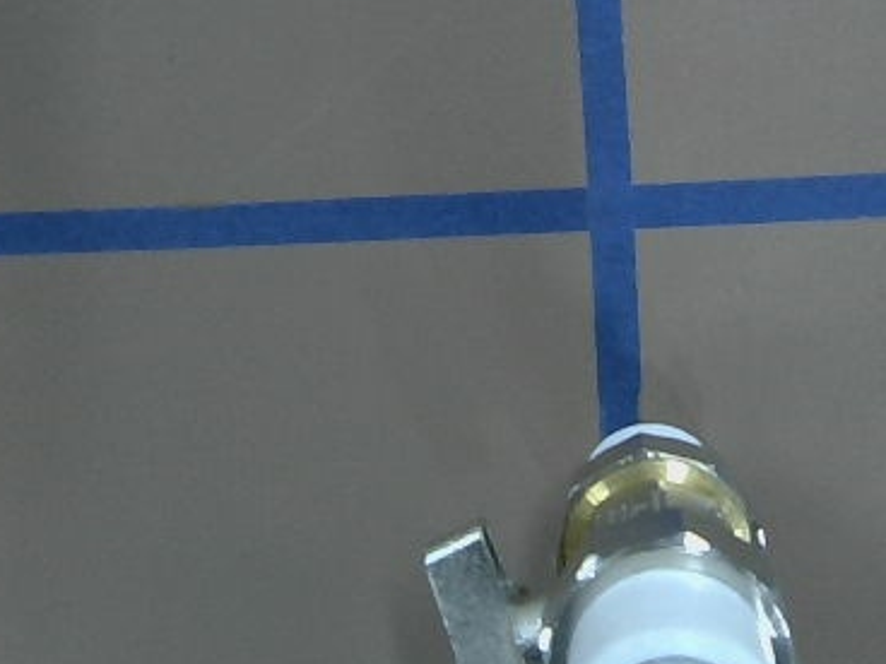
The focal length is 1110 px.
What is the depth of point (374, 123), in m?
0.255
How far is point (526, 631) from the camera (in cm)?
20.3
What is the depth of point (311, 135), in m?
0.256
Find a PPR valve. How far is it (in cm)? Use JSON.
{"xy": [653, 643], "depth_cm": 16.3}
